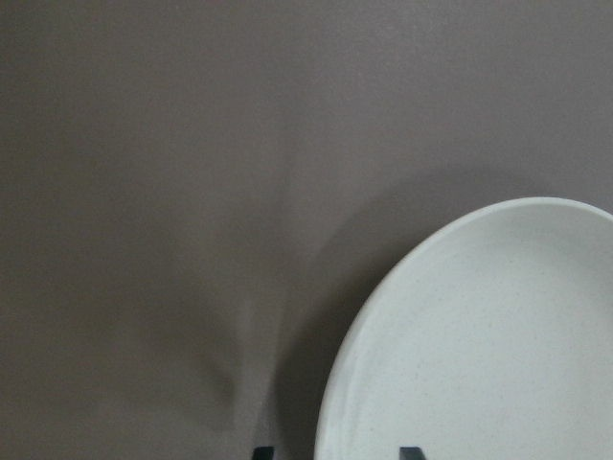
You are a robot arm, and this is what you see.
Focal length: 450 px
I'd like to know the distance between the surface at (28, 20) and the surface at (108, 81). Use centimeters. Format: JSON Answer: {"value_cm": 3.4}
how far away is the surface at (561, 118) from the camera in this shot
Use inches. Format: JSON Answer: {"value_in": 9.4}
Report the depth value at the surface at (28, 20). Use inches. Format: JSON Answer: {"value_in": 6.3}
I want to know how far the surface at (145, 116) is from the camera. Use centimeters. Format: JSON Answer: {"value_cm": 17.4}
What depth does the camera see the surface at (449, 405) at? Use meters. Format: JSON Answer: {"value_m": 0.204}
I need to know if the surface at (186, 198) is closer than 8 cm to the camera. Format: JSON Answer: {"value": false}
